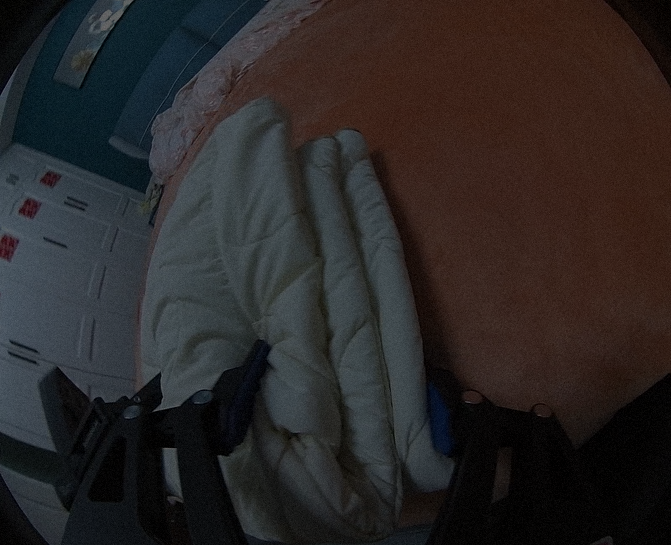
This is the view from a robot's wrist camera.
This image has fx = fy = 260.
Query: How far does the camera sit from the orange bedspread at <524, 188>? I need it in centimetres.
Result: 9.8 cm
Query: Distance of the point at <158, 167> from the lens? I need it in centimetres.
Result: 118.7 cm
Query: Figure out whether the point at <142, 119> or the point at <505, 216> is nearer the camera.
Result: the point at <505, 216>
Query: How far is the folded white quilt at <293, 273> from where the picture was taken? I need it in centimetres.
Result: 11.0 cm
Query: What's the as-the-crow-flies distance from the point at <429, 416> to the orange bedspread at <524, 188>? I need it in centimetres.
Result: 11.3 cm
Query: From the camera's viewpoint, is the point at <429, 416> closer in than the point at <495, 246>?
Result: yes
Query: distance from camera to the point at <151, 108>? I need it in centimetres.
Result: 111.7 cm
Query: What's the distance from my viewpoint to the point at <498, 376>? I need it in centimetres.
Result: 8.8 cm
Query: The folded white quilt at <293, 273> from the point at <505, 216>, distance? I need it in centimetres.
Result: 10.3 cm
